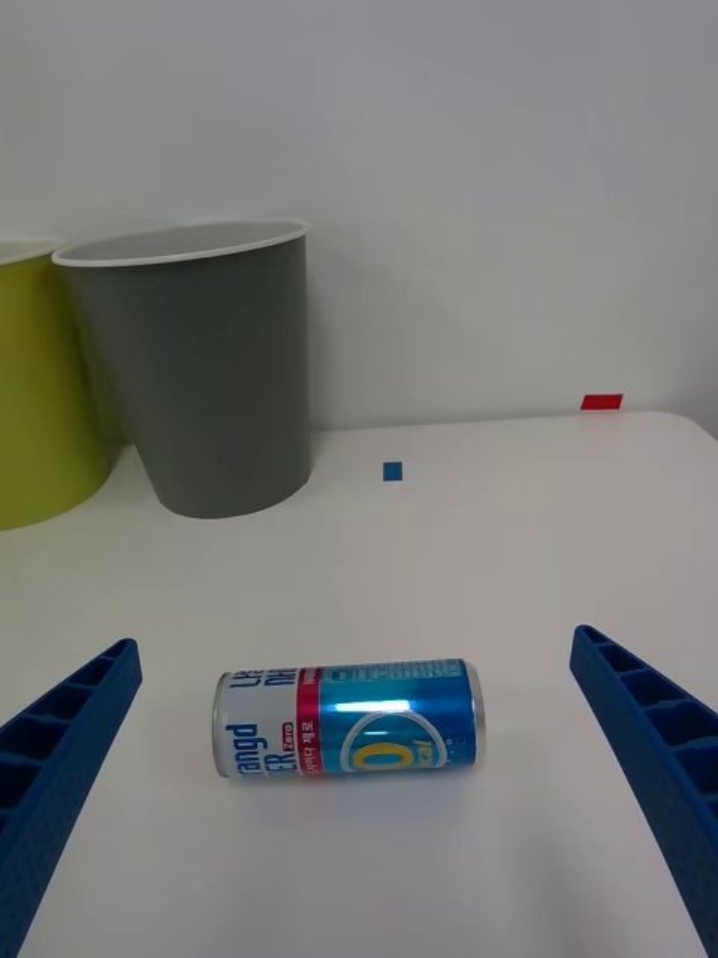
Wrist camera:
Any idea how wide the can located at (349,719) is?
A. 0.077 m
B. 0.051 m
B
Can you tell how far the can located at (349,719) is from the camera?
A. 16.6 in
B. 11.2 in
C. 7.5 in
B
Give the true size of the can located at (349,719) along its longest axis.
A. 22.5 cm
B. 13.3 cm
B
